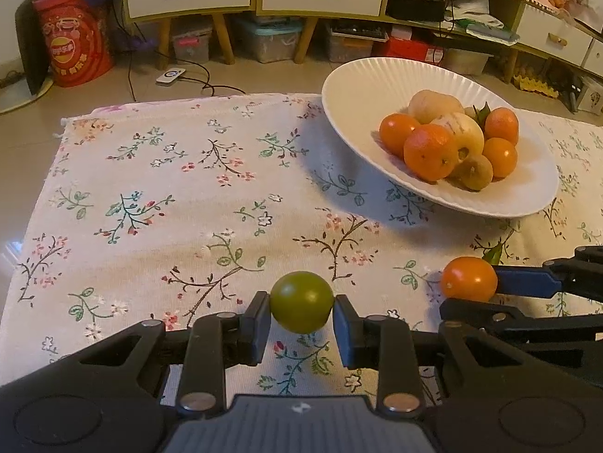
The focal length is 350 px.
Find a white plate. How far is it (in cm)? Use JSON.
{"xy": [366, 90], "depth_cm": 28.9}
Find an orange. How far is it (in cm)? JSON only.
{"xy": [430, 148], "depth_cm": 20.6}
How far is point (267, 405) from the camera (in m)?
0.060
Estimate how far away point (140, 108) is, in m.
0.295
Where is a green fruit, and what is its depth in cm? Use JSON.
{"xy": [302, 298], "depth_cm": 14.4}
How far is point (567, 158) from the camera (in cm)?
31.2
